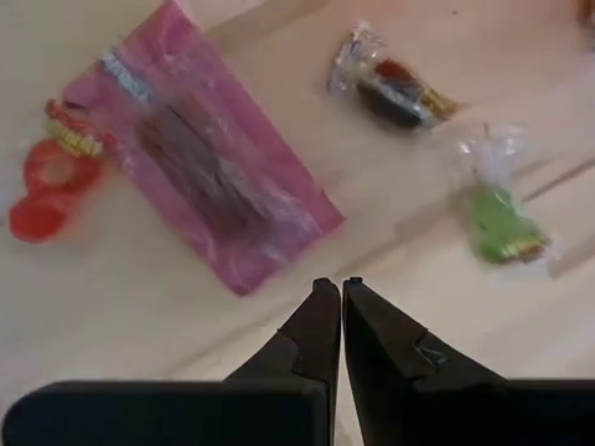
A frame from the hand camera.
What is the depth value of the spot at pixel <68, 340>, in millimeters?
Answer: around 175 millimeters
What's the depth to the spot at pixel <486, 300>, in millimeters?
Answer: around 193 millimeters
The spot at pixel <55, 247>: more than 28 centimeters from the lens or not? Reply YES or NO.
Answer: NO
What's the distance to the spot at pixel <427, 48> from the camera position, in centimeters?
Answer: around 17.1 centimeters
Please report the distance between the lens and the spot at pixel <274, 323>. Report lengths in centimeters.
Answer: around 18.4 centimeters
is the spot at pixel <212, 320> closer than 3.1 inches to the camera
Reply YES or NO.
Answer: NO
